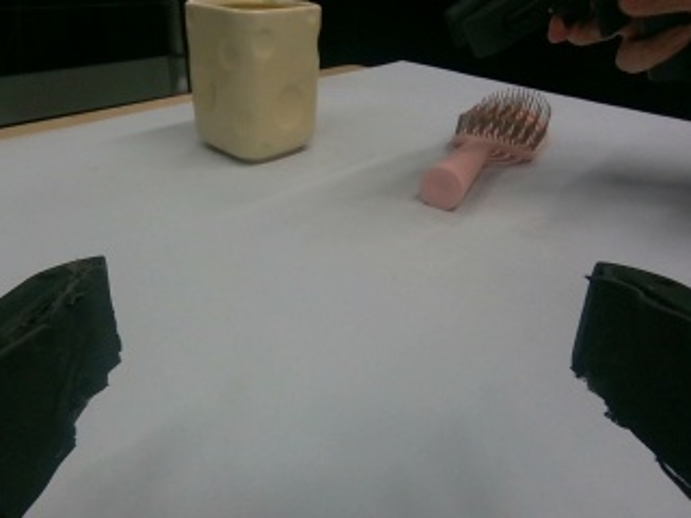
(1) Along the viewing direction, how far away is the pink hairbrush @ (x=486, y=147), in meters? Number only.
Solution: 0.382
(2) Please report the distance between the lens and point (x=188, y=203). Report lengths in meters. Number only.
Solution: 0.306
(3) Please report the distance between the lens and point (x=512, y=108). Report lengths in meters. Number only.
Solution: 0.420
